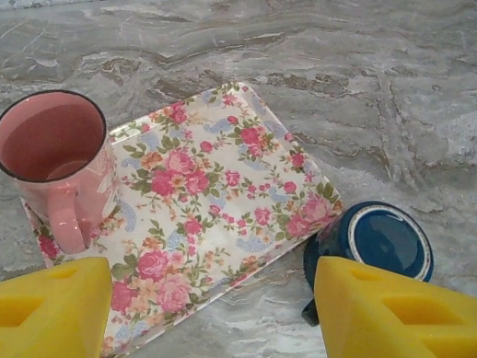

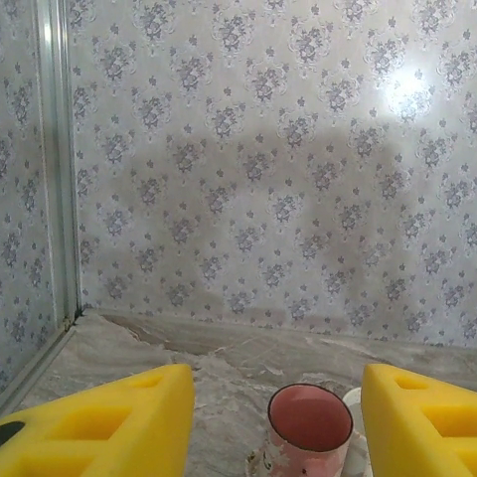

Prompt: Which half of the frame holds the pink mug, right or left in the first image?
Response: Left.

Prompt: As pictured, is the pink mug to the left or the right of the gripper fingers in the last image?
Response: Right.

